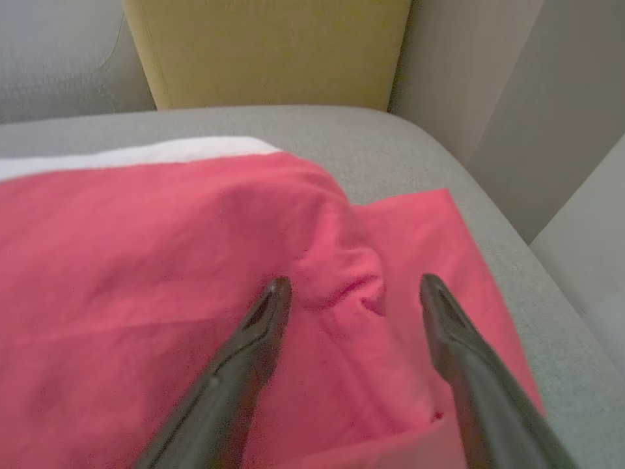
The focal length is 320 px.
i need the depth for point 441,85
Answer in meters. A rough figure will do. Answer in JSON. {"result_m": 0.37}
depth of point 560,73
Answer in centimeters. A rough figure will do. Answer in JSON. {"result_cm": 27}
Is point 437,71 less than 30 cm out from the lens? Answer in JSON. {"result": false}
